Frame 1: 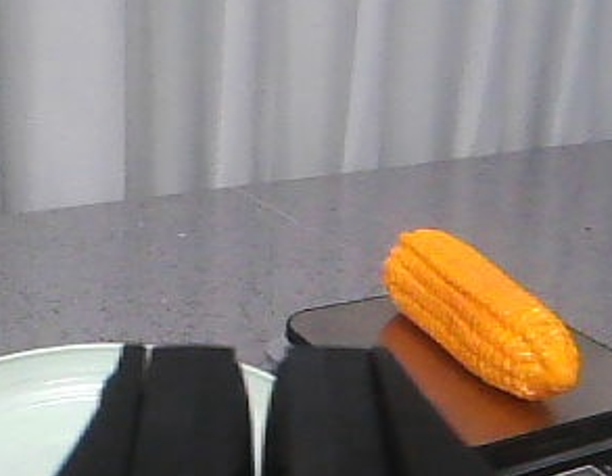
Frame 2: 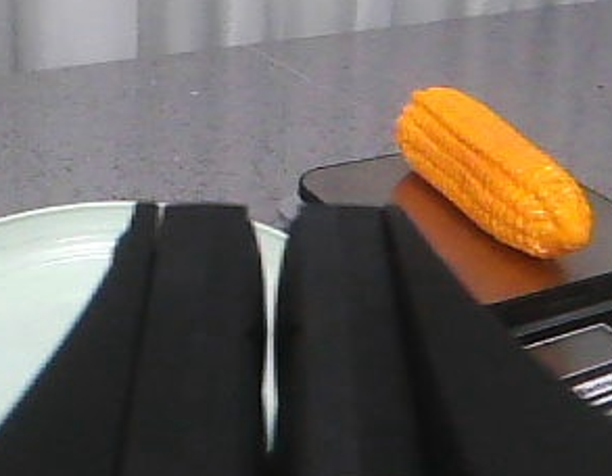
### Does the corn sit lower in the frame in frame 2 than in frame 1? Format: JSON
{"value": "no"}

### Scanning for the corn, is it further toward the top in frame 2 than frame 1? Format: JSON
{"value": "yes"}

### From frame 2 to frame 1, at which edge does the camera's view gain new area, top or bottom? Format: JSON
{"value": "top"}

